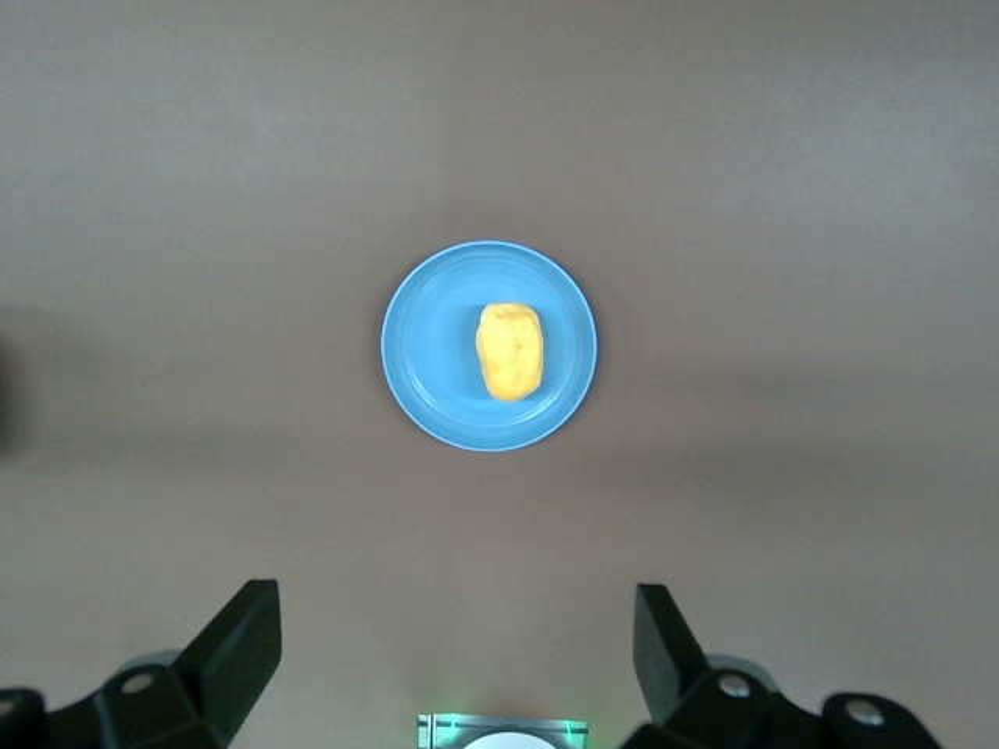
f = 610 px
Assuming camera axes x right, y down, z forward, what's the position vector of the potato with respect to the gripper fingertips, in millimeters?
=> (15, -95, 362)
